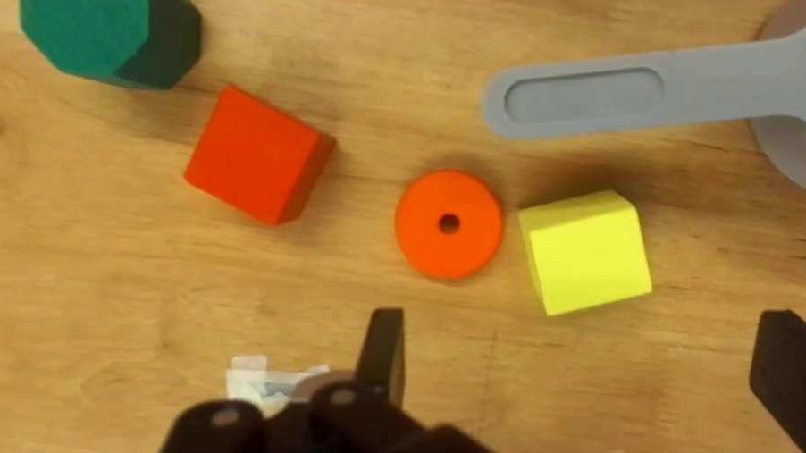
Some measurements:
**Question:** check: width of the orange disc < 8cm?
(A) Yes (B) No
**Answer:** A

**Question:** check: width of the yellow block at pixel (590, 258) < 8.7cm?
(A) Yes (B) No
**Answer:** A

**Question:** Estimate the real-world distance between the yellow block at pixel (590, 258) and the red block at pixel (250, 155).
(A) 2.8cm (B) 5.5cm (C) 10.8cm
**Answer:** C

